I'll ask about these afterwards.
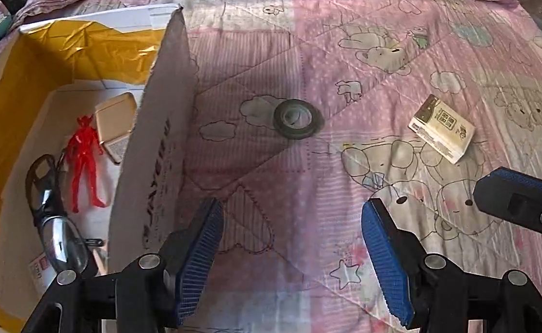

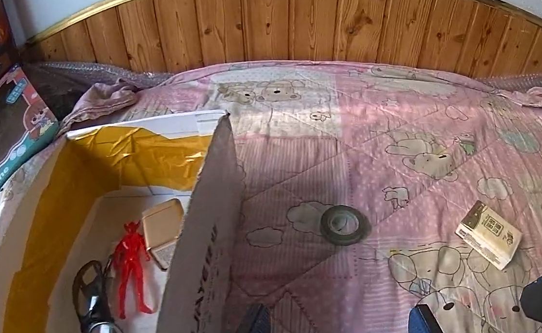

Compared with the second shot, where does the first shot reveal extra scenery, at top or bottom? Bottom.
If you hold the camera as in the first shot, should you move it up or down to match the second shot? Up.
